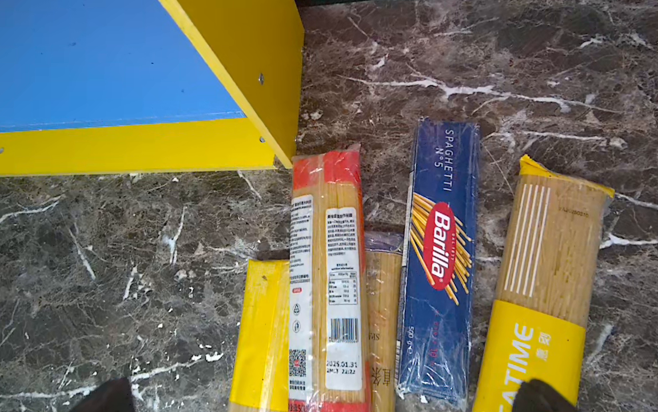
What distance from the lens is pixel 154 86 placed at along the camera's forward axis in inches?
15.17

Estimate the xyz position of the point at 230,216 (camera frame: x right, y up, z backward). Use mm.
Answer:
(-126, -11, -491)

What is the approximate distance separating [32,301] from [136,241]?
16.0 cm

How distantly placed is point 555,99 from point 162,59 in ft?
1.47

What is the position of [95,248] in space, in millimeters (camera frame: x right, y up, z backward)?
(-315, -52, -516)

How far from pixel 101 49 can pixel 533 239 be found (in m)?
0.50

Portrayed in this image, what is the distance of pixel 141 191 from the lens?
52.5 centimetres

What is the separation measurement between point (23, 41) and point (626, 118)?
70.4 cm

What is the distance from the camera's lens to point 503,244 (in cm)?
42.3

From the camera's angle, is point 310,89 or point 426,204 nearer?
point 426,204

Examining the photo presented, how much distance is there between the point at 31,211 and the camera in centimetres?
55.2

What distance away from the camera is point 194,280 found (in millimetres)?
478

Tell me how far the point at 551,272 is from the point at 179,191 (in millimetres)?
444

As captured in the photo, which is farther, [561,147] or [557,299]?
[561,147]

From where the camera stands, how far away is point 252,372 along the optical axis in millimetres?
409

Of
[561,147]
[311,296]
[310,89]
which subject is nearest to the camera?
[311,296]

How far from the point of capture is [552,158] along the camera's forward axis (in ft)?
1.43

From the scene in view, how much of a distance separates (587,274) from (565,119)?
17.0 cm

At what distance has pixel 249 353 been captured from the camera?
1.364 ft

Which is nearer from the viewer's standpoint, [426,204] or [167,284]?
[426,204]

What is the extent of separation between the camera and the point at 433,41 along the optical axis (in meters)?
0.50

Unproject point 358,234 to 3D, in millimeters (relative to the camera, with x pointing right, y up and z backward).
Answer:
(30, -27, -403)

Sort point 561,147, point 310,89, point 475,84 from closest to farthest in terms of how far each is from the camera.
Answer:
point 561,147, point 475,84, point 310,89
